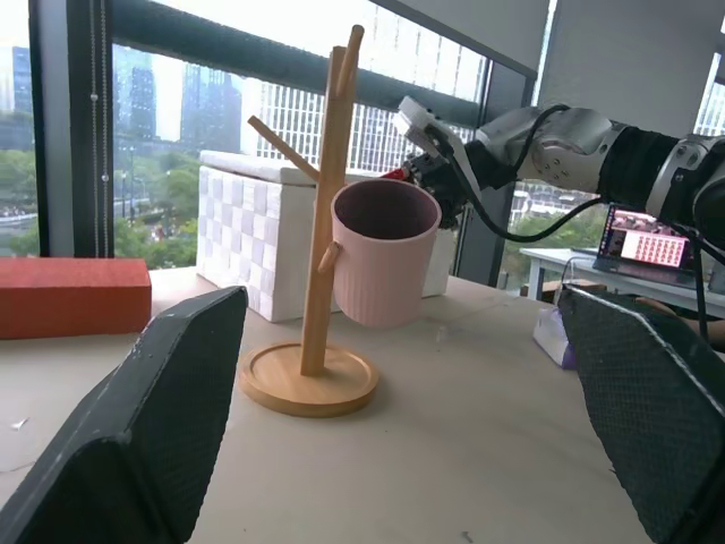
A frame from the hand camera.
### i wonder if the mug at (389, 246) is wider than 10 cm
[1] Yes
[2] No
[2] No

### Sanity check: how long is the mug at (389, 246) really?
[1] 12.1 cm
[2] 19.1 cm
[1] 12.1 cm

### The mug at (389, 246) is how far from the camera?
[1] 32.1 cm
[2] 58.4 cm
[1] 32.1 cm

